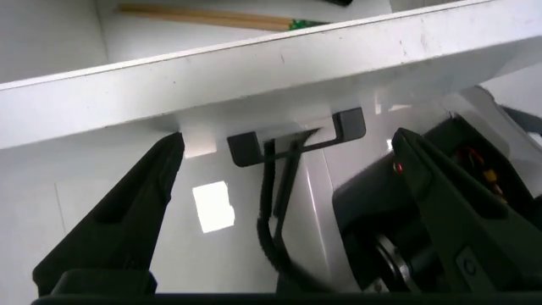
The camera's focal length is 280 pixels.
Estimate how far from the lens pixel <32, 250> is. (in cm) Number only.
50.7
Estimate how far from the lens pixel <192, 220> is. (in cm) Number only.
65.4
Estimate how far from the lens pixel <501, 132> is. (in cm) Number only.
50.8
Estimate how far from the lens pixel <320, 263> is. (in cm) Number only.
44.2
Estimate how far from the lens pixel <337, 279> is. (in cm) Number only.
44.9
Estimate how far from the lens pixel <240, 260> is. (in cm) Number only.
64.9
